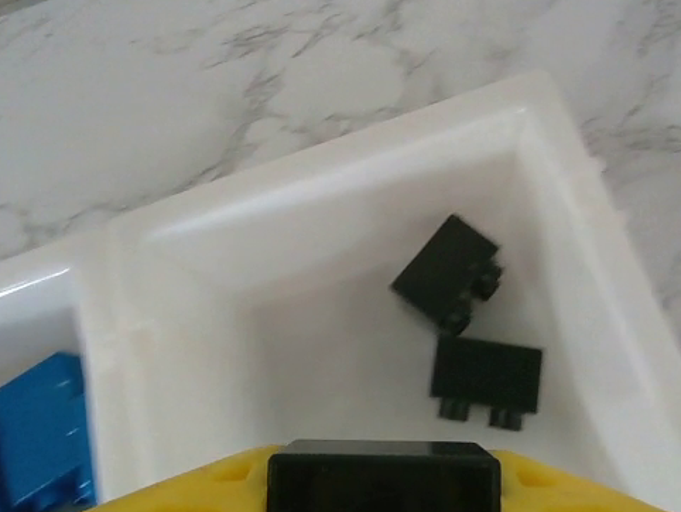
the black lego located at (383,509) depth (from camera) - 0.072 meters
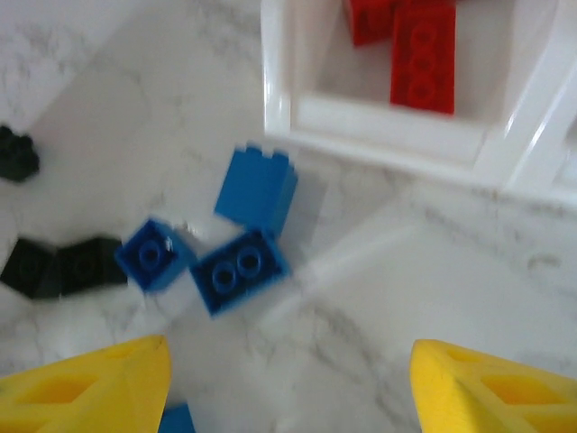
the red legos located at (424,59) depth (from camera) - 0.184 meters
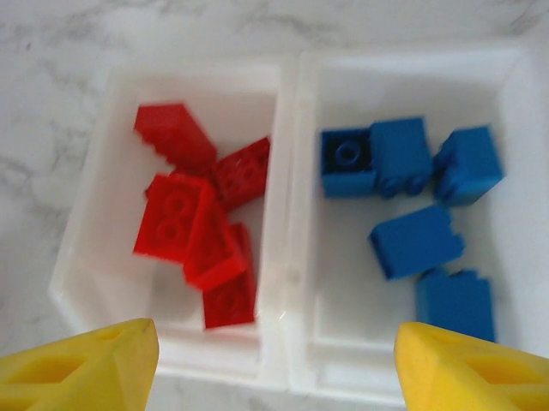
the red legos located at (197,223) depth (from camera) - 0.183 meters
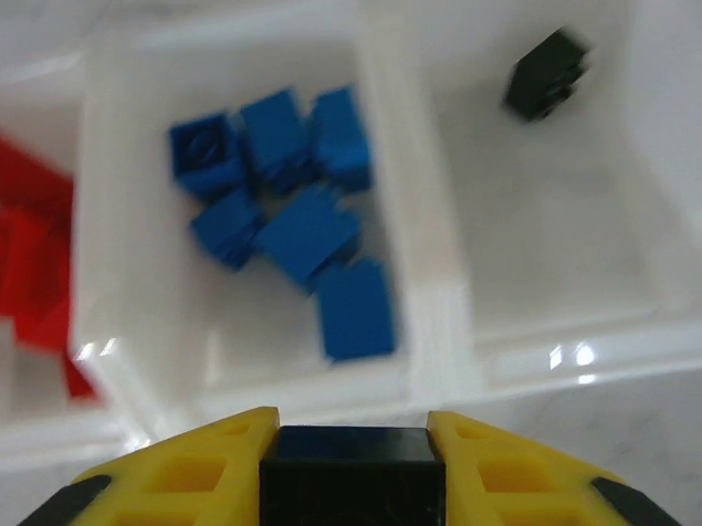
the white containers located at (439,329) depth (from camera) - 0.153 meters
